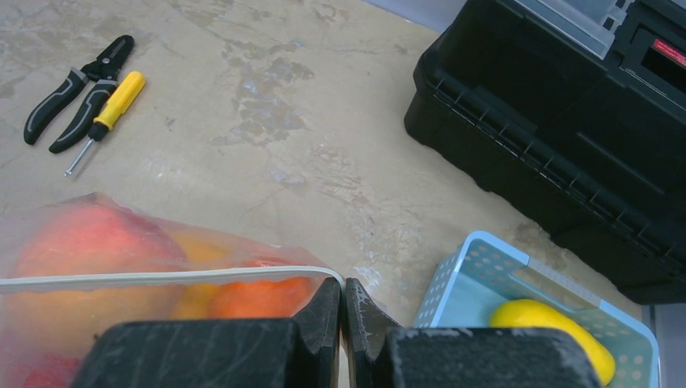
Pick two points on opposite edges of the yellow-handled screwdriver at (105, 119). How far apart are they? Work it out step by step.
Physical span ≈ 14.4 cm
Edge pixels: (66, 175), (140, 72)
Span in pixels = √((140 − 66)² + (175 − 72)²) = 127 px
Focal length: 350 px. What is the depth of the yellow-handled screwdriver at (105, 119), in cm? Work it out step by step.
Depth = focal length × physical span / span in pixels = 350 × 14.4 / 127 = 39.7 cm
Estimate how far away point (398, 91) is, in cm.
50.3
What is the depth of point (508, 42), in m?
0.31
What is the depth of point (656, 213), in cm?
33.1
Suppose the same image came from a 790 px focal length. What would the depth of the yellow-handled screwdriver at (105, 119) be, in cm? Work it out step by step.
Depth = focal length × physical span / span in pixels = 790 × 14.4 / 127 = 89.6 cm
